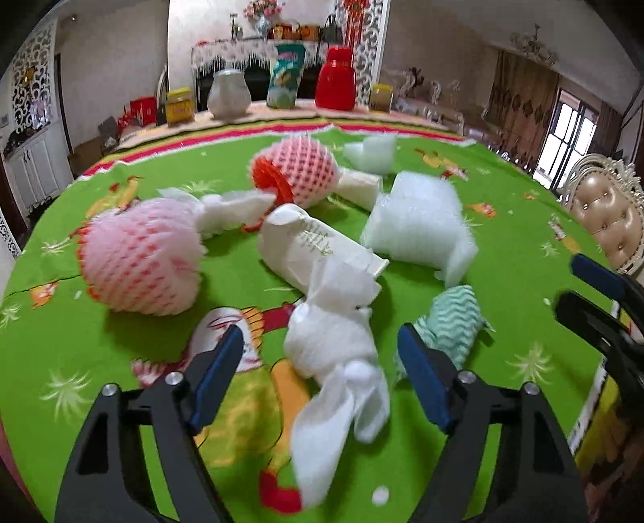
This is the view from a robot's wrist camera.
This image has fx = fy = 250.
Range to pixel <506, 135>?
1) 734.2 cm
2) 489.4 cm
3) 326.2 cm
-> 3
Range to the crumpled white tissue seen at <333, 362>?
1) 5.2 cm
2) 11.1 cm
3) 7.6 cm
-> 2
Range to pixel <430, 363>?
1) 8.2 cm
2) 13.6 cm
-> 1
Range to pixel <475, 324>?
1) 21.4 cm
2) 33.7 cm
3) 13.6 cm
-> 3
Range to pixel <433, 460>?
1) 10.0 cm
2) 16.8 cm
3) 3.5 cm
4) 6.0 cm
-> 1
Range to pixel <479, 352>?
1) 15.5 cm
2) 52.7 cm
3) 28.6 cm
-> 1
